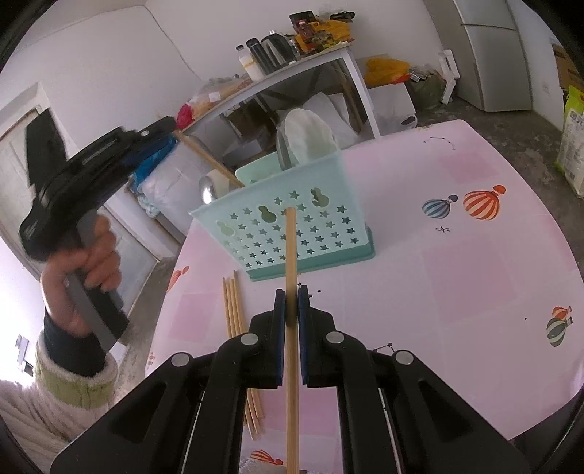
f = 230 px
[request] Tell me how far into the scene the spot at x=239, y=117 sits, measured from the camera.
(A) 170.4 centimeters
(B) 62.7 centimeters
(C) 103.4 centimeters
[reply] (A) 170.4 centimeters
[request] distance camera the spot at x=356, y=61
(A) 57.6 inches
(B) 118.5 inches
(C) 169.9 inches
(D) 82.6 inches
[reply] (A) 57.6 inches
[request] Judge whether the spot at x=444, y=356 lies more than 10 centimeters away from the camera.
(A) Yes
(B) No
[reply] (A) Yes
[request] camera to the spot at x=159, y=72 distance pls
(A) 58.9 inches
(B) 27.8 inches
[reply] (A) 58.9 inches
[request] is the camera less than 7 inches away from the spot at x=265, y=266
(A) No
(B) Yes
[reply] (A) No
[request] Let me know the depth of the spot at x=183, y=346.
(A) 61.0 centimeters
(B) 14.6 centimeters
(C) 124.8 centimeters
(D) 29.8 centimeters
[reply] (D) 29.8 centimeters
